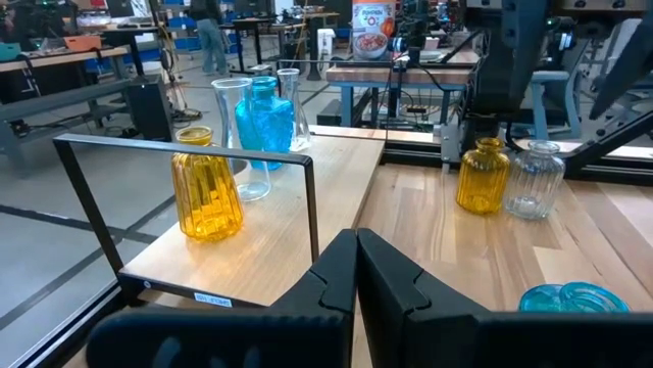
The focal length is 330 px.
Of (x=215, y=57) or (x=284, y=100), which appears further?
(x=215, y=57)

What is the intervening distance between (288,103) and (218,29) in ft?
17.91

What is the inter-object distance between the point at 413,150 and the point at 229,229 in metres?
0.41

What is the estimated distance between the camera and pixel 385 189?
531 mm

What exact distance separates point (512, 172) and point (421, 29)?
1324 millimetres

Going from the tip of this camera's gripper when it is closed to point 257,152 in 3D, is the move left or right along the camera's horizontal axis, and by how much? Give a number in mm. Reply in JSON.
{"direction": "left", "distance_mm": 54}

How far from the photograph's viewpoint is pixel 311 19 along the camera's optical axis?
5.11 m

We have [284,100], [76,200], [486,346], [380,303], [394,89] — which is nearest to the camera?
[486,346]

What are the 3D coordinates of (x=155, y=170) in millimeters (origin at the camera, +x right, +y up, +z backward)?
(-1424, 138, -2704)

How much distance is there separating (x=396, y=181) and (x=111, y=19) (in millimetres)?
4821

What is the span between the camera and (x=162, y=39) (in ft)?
15.80

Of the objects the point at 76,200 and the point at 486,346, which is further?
the point at 76,200

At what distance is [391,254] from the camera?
8.3 cm

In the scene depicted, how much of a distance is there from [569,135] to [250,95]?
75.19 inches

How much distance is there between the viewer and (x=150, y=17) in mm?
4612

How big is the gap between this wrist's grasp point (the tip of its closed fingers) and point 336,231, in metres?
0.26

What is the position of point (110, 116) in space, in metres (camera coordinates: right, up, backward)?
(-2.462, 0.801, -3.697)

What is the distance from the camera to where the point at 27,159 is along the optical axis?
2.91m

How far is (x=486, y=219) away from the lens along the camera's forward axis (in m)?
0.45

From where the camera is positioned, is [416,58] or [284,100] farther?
[416,58]

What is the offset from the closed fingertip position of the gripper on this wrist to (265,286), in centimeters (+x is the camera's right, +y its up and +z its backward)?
(-6.6, -6.9, -18.3)

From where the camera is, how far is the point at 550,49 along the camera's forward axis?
139.0 centimetres

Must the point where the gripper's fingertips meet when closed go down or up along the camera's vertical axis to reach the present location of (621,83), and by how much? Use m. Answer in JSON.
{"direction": "up", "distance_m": 0.081}

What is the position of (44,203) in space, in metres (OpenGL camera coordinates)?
(-1.958, -0.116, -2.248)

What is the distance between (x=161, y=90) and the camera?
3.24 metres

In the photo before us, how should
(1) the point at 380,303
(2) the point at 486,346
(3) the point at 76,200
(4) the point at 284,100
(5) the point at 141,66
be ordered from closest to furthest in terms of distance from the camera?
(2) the point at 486,346 → (1) the point at 380,303 → (4) the point at 284,100 → (3) the point at 76,200 → (5) the point at 141,66

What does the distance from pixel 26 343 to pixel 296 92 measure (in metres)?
1.56
